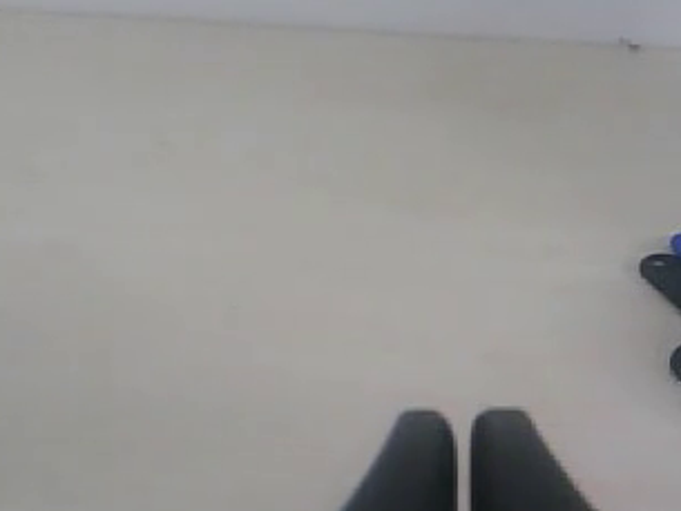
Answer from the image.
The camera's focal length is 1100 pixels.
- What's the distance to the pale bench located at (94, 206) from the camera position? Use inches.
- 21 in
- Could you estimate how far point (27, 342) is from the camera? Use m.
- 0.45 m
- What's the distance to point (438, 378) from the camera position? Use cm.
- 42 cm
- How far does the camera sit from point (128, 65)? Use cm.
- 68 cm
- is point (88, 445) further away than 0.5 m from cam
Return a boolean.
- false
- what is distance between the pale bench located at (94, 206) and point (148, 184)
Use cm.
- 3 cm
